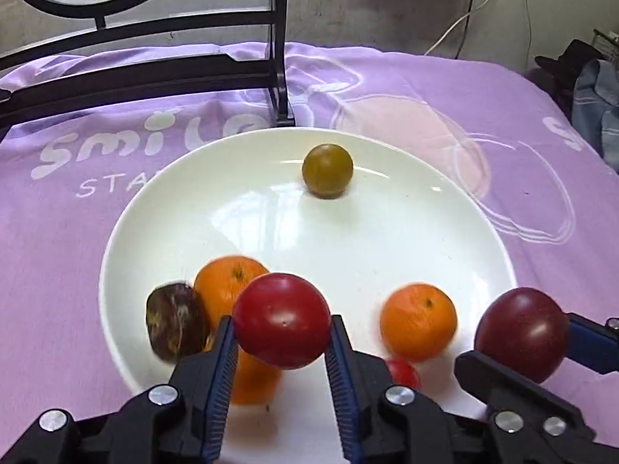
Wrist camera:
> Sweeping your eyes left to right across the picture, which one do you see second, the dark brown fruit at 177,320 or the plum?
the plum
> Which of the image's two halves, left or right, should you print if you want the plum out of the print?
left
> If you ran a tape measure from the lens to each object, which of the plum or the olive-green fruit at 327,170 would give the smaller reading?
the plum
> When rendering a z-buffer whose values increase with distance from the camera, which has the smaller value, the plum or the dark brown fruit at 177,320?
the plum
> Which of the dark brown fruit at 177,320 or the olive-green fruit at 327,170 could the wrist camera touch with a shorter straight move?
the dark brown fruit
